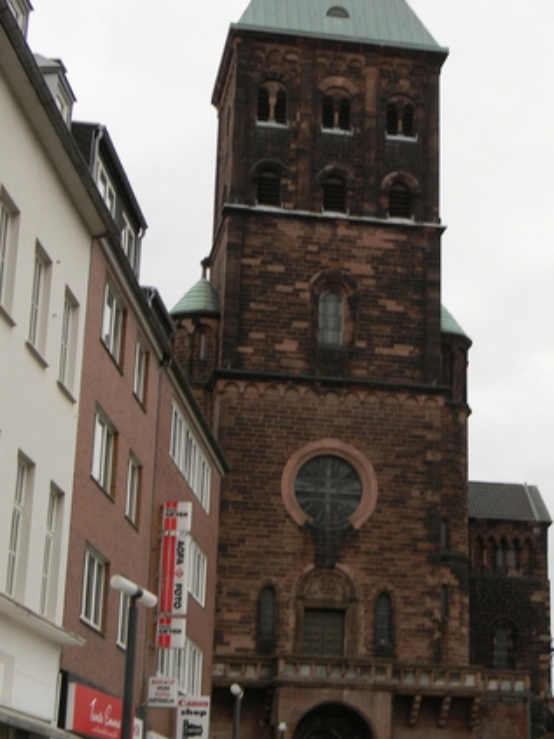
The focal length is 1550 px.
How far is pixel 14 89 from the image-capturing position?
20.2 metres

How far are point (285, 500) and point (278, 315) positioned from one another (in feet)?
22.5

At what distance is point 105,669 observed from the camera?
2676 cm

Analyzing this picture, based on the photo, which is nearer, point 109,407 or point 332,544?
point 109,407

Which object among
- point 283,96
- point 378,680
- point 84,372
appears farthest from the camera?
point 283,96

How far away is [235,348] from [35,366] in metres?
33.5

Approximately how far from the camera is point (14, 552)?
20977 millimetres

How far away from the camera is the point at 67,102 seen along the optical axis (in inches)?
1027

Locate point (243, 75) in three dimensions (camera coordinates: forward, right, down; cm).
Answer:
(5889, -126, -1115)

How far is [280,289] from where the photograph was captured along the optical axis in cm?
5613

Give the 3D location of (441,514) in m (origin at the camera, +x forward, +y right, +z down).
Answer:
(54.48, 5.78, 5.10)

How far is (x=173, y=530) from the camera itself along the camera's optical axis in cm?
3173

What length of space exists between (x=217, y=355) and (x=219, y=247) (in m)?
5.55

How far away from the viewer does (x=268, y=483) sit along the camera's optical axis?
176ft

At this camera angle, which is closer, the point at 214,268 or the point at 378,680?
the point at 378,680

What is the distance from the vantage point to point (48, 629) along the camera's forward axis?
2149 cm

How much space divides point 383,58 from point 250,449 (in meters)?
16.9

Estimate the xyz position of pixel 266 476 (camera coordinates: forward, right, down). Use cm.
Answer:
(5372, -36, 369)

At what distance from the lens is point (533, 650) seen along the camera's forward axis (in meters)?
65.0

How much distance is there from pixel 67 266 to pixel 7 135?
150 inches

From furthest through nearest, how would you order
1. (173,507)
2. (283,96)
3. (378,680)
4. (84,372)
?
1. (283,96)
2. (378,680)
3. (173,507)
4. (84,372)

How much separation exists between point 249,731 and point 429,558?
8.82 metres
